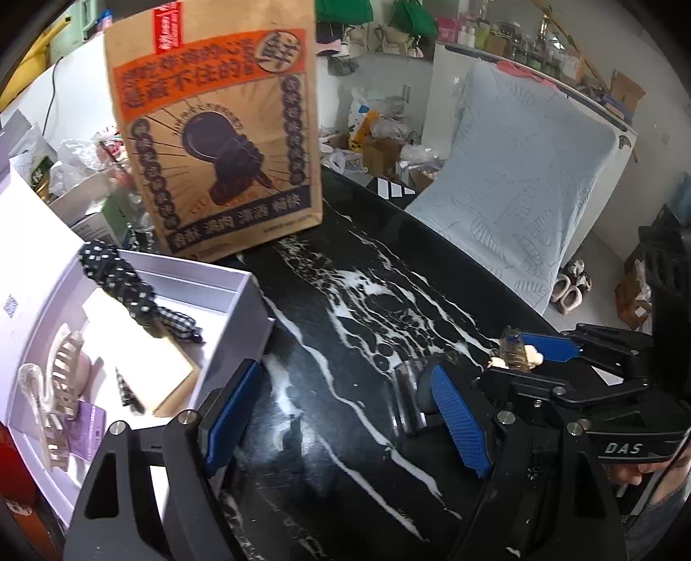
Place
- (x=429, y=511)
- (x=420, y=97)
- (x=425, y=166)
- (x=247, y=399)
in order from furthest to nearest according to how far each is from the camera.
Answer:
(x=420, y=97)
(x=425, y=166)
(x=429, y=511)
(x=247, y=399)

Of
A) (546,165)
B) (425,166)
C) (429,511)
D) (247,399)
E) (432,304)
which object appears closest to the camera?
(247,399)

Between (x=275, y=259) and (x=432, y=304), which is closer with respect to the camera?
(x=432, y=304)

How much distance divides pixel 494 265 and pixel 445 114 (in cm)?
112.2

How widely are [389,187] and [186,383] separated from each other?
1416mm

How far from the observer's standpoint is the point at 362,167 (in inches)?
67.46

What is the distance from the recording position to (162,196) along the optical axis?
16.0cm

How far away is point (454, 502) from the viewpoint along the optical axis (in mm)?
119

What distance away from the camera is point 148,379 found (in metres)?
0.121

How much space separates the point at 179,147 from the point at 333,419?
0.217m

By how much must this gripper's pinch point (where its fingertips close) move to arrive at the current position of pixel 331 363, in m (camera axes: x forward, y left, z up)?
(0.049, 0.009, -0.014)

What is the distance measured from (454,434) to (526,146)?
713 millimetres

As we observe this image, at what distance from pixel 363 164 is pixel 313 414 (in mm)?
1835

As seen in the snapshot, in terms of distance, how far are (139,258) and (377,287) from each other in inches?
7.99

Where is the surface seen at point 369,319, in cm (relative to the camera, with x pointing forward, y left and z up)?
(20.2, -1.9, -2.0)

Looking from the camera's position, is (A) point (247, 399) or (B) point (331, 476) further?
(B) point (331, 476)

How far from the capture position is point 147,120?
0.113m

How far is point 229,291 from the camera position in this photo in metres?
0.169

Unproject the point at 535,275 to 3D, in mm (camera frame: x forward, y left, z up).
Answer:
(556, -494, 43)

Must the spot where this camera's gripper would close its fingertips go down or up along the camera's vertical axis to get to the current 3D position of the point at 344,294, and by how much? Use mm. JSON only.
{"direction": "up", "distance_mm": 33}

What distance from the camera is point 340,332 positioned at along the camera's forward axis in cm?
19.5

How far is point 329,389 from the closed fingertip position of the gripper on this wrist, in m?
0.049

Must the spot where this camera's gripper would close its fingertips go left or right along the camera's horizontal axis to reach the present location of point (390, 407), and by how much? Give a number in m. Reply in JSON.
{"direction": "right", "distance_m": 0.030}

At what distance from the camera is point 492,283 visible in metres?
0.226

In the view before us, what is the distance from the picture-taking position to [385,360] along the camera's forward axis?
0.182 metres

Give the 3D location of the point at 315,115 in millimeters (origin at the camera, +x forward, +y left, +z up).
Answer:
(176, 23, 141)
